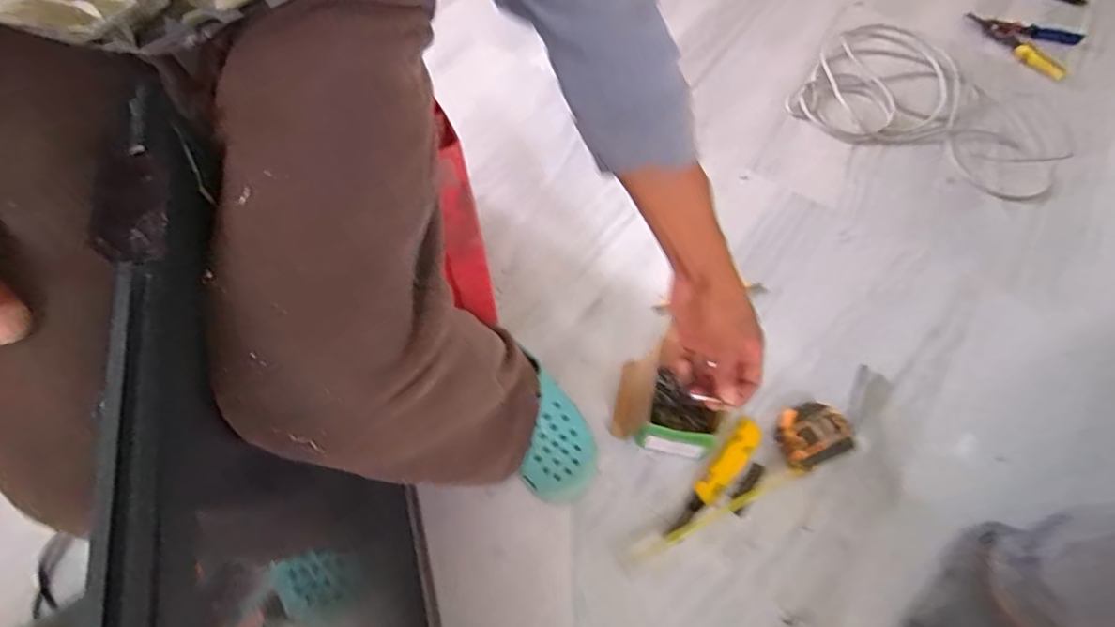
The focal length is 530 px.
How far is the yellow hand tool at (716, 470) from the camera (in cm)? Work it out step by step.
Edges: (748, 417), (668, 535)
True size across the line of sight ~ 18.2 cm
Apparent size = sqrt((748 - 668)**2 + (535 - 417)**2) = 143 px
Distance = focal length * true size / apparent size = 530 * 18.2 / 143 = 67.5 cm
